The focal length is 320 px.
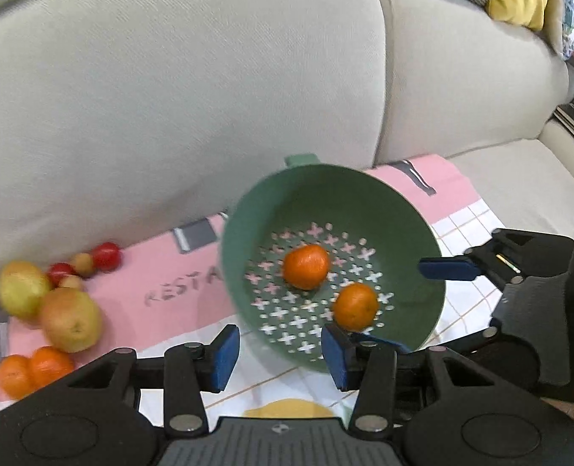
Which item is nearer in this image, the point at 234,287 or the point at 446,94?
the point at 234,287

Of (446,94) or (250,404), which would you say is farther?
(446,94)

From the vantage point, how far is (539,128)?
0.623 metres

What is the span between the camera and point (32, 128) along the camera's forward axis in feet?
0.682

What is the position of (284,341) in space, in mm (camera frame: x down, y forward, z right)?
(93, 262, -2)

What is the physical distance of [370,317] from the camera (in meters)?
0.265

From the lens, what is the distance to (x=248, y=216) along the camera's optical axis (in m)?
0.276

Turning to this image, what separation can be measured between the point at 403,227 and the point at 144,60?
0.294m

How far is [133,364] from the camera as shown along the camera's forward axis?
0.083m

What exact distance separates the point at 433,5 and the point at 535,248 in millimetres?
410

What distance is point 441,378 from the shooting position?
0.236 ft

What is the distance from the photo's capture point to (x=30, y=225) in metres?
0.248

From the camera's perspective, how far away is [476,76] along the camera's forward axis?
426mm

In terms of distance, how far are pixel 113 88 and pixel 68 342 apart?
0.729 ft

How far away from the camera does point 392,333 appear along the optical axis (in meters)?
0.246

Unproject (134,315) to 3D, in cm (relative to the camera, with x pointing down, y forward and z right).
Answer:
(7.4, 26.1, -14.1)

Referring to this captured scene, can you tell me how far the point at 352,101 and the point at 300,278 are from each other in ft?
0.755

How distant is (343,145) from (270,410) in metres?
0.319

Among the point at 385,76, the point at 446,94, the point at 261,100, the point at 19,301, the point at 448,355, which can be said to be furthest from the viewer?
the point at 446,94

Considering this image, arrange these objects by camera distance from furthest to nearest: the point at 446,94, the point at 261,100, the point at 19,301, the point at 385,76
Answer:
the point at 446,94 → the point at 385,76 → the point at 261,100 → the point at 19,301

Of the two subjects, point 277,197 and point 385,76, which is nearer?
point 277,197

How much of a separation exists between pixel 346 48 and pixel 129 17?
0.782ft

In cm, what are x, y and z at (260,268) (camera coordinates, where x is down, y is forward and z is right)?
(3.4, 30.2, -2.6)
